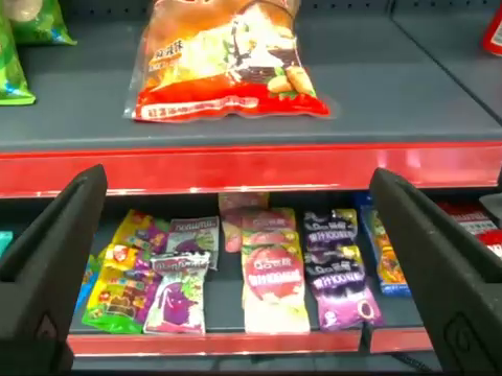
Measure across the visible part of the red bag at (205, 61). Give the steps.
Actual size: about 15.3 cm
Endpoints: (136, 61), (300, 61)
Size in the image = 300 - 136 = 164 px
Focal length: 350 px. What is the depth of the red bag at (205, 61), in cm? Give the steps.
Depth = focal length * actual size / size in the image = 350 * 15.3 / 164 = 32.7 cm
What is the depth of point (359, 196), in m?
0.735
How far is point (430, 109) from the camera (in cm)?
31.9
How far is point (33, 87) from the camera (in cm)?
36.1
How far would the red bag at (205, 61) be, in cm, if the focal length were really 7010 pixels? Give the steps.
Depth = focal length * actual size / size in the image = 7010 * 15.3 / 164 = 654.0 cm
